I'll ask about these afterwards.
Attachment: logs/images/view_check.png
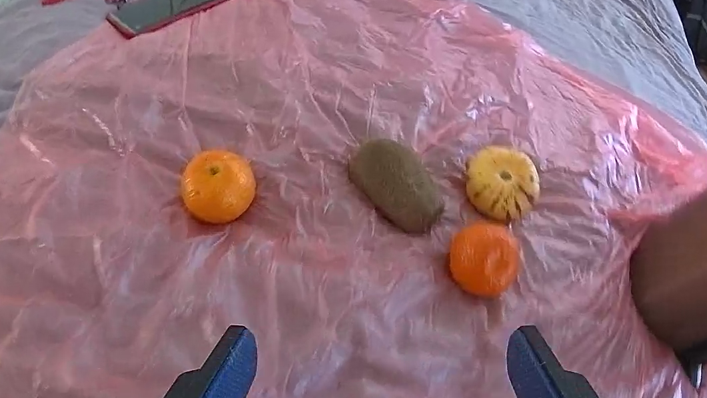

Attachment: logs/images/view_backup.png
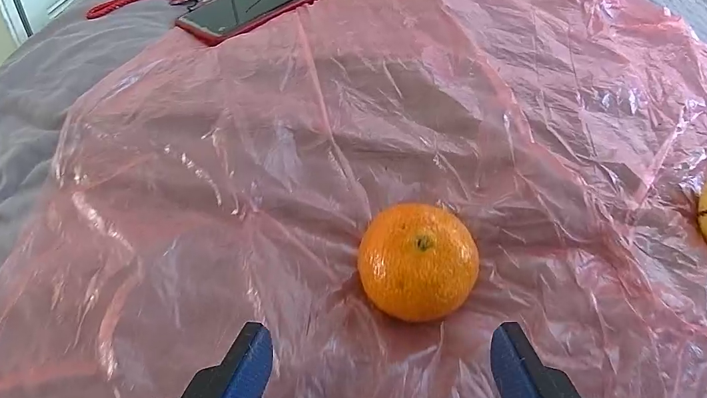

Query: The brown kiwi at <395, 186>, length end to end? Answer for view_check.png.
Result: About 7.0 centimetres.
